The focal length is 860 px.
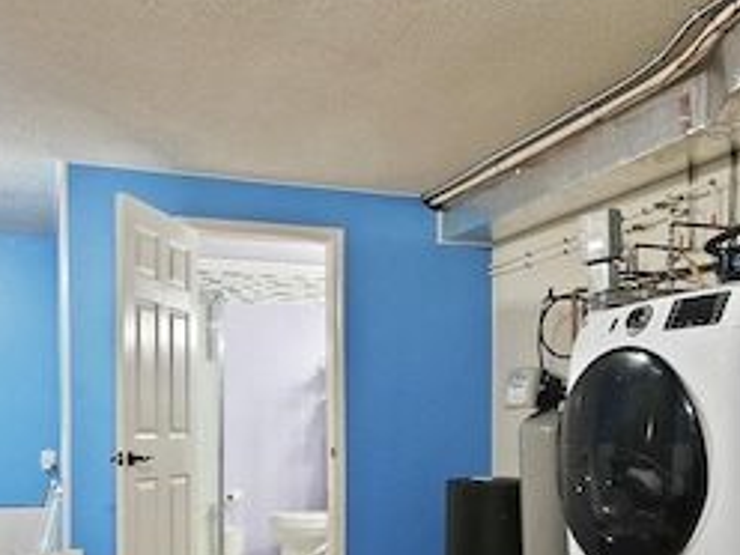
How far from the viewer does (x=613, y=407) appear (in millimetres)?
2285

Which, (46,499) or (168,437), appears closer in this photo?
(168,437)

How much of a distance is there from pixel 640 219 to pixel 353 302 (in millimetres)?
1569

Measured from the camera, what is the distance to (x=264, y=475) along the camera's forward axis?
5981 millimetres

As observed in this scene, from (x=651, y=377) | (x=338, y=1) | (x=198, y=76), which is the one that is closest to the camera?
(x=651, y=377)

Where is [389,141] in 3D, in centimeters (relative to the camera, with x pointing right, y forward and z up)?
(8, 384, 56)

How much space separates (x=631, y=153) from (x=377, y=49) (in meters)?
0.99

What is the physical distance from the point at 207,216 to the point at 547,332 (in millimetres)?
1807

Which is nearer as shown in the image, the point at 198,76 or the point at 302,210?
the point at 198,76

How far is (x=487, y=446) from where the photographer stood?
475 cm

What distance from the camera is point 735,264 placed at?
2.24 m

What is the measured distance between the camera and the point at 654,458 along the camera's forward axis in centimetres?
211

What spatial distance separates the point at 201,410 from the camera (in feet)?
18.0

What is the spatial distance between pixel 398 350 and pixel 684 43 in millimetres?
2384

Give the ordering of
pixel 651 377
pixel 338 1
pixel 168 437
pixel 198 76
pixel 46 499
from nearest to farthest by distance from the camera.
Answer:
pixel 651 377 → pixel 338 1 → pixel 198 76 → pixel 168 437 → pixel 46 499

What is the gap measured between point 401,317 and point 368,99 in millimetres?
1614

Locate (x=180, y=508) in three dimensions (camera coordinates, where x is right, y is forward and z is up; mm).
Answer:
(-905, 3956, -1107)

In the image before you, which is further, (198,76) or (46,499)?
(46,499)

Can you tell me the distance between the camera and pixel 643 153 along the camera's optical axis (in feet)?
10.3

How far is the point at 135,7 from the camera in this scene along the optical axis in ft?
8.64

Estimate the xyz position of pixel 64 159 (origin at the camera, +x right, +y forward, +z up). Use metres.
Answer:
(-1.43, 4.15, 0.52)

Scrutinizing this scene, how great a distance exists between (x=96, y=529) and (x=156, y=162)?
68.7 inches

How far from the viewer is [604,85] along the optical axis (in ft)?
10.6
